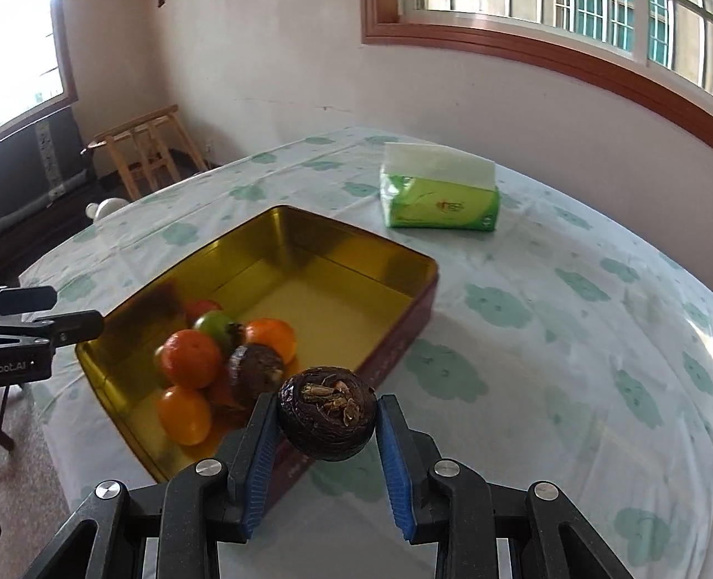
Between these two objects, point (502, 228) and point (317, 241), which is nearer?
point (317, 241)

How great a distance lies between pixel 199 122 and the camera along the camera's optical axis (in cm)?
186.4

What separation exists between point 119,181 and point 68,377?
2419 mm

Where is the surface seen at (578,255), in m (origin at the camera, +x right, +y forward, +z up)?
(0.283, 0.366, 0.048)

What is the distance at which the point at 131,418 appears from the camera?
0.637 feet

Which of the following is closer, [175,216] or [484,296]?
[484,296]

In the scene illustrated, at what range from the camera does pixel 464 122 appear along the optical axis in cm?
79.0

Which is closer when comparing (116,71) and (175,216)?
(175,216)

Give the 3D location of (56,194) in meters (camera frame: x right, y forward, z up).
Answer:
(-1.810, 1.423, 0.639)

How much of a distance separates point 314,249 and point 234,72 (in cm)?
155.6

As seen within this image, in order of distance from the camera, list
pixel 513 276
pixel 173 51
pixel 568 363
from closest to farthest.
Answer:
pixel 568 363
pixel 513 276
pixel 173 51

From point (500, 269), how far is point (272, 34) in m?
1.340

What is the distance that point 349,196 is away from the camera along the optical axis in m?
0.451

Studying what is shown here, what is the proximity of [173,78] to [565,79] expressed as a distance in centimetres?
240.5

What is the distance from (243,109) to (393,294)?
157.6 cm

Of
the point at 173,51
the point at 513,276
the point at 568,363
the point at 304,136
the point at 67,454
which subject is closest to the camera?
the point at 67,454

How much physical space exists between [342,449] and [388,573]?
104 millimetres

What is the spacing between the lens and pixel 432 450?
3.33 inches

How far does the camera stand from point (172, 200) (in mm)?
460

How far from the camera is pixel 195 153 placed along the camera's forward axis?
1.298 metres

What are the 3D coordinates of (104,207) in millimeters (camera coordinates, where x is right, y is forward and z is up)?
(-1094, 1170, 390)

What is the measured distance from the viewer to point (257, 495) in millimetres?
72

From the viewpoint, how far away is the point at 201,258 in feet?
0.885
